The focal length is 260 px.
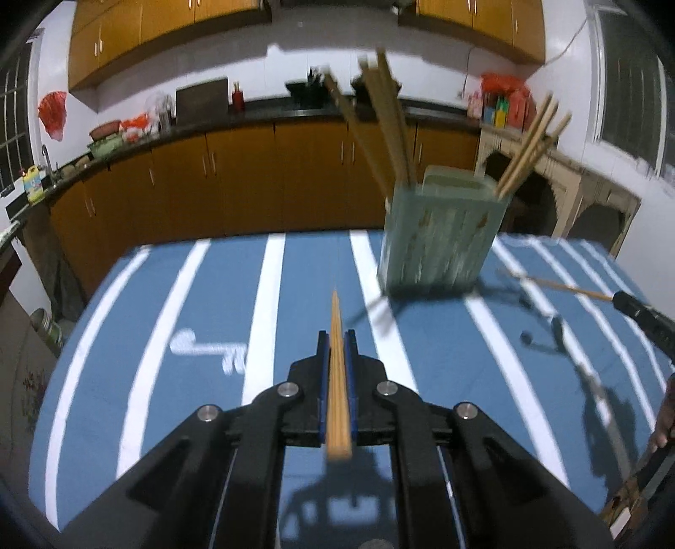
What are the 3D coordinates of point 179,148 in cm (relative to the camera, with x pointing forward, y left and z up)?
(112.0, 86.8, 70.1)

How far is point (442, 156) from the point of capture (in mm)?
1301

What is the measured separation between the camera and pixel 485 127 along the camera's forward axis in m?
1.111

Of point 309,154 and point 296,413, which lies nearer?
point 296,413

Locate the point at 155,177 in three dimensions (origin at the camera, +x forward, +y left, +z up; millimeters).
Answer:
(1189, 1082, 587)

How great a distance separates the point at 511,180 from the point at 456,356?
19.8 cm

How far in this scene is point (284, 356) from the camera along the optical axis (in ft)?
0.810

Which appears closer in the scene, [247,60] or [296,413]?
[296,413]

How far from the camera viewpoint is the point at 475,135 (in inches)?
47.58

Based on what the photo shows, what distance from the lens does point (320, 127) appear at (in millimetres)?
1174

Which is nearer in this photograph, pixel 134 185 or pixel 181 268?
pixel 181 268

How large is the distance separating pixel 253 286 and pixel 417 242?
0.208m

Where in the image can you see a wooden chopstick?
(338, 372)

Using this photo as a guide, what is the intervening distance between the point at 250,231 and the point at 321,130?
2.423 feet

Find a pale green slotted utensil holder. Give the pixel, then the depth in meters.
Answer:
(439,237), 0.256 meters

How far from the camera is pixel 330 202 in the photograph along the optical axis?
145.9cm

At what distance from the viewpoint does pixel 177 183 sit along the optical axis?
124.3cm

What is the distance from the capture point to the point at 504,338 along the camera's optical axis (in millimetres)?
258

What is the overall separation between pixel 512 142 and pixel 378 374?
1.362m
